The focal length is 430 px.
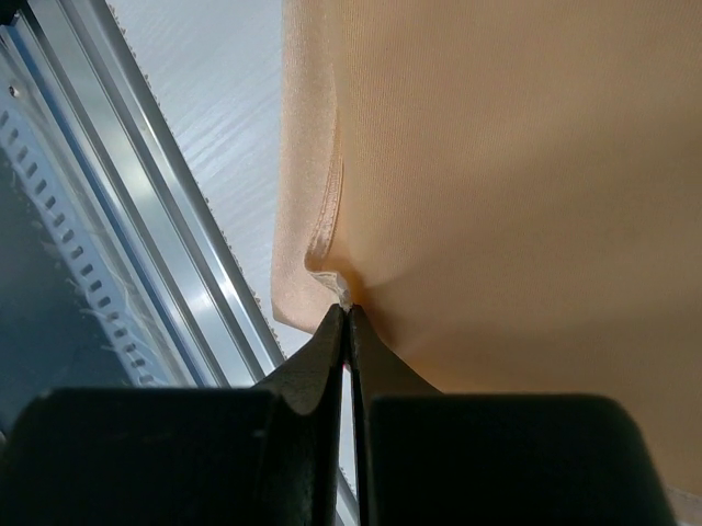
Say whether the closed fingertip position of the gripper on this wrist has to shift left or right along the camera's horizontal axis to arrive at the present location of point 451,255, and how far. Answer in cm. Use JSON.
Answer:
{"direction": "right", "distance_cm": 3.6}

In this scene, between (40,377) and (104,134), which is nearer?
(104,134)

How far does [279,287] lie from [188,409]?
15.8 centimetres

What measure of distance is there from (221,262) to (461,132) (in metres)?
0.128

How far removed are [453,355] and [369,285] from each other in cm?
4.0

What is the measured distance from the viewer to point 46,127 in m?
0.235

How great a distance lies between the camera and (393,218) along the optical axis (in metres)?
0.149

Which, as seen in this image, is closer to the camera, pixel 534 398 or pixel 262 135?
pixel 534 398

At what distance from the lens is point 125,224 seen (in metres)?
0.230

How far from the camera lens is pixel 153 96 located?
19.4 centimetres

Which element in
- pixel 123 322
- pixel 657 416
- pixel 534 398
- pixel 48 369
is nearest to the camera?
pixel 534 398

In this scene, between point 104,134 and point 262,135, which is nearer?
point 262,135

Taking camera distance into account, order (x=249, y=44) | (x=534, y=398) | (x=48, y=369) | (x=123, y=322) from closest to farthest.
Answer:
(x=534, y=398) → (x=249, y=44) → (x=123, y=322) → (x=48, y=369)

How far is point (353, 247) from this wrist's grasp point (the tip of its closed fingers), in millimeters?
26

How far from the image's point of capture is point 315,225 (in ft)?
0.551

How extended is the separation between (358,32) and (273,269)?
0.100 meters

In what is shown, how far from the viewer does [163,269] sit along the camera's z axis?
227 mm

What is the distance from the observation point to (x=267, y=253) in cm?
19.0

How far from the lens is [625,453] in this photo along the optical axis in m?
0.030

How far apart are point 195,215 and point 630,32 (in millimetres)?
177

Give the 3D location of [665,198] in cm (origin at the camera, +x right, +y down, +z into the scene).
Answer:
(8.3, -1.7, 11.3)

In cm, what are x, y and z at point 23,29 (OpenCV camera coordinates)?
(-17.0, -12.0, 22.0)

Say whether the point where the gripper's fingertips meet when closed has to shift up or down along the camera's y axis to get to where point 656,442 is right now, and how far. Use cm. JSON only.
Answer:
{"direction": "down", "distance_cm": 3.8}

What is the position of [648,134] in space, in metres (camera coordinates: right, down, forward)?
(0.076, -0.033, 0.110)

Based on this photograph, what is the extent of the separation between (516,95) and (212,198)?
0.442 ft

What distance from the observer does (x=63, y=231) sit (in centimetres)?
26.0

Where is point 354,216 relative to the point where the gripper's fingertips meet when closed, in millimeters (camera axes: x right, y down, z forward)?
(4, -35, 8)
